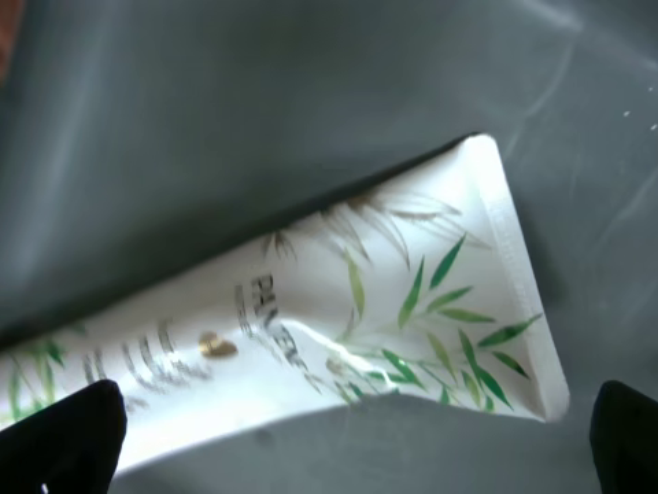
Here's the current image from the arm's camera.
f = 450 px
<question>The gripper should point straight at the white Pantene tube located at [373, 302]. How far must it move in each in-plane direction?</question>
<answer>Right by 0.3 in, then up by 0.3 in</answer>
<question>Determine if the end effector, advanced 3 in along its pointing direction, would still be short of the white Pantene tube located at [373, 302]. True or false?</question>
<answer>False</answer>
